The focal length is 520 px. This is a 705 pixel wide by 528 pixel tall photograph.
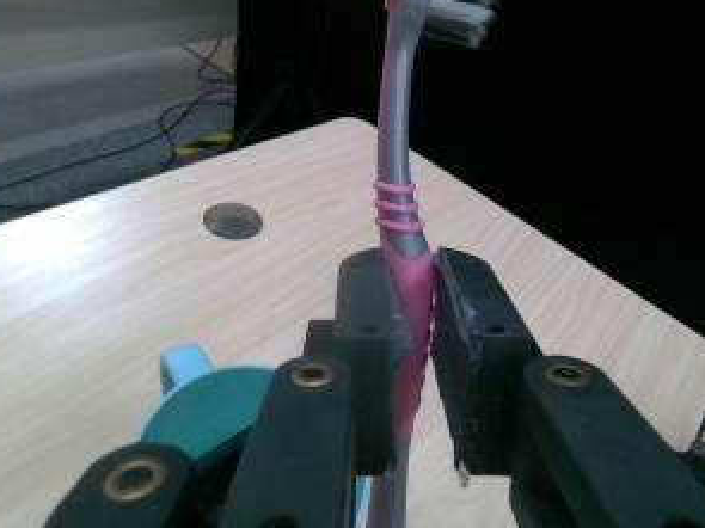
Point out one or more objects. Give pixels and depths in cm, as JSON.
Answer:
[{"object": "cup", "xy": [201, 409], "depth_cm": 22.0}]

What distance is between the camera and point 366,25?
1207mm

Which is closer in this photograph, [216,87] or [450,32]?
[450,32]

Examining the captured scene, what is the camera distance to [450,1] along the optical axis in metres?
0.10

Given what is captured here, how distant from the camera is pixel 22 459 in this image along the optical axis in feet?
0.87

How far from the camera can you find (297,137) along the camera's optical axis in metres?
0.56

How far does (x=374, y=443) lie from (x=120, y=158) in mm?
1716

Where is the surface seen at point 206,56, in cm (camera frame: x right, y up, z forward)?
(-62.2, 88.9, 221.5)

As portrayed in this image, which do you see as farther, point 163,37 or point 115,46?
point 163,37

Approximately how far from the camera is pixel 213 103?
1.99 metres

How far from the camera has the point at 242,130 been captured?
1.52m

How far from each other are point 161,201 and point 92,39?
1307 mm

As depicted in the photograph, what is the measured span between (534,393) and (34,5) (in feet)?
5.29

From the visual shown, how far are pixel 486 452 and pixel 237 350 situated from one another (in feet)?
0.92

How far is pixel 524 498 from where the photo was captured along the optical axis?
0.07 meters

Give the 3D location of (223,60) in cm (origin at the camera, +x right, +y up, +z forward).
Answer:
(-54.8, 86.5, 220.5)

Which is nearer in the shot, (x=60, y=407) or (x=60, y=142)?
(x=60, y=407)

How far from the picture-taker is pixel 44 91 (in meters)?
1.76
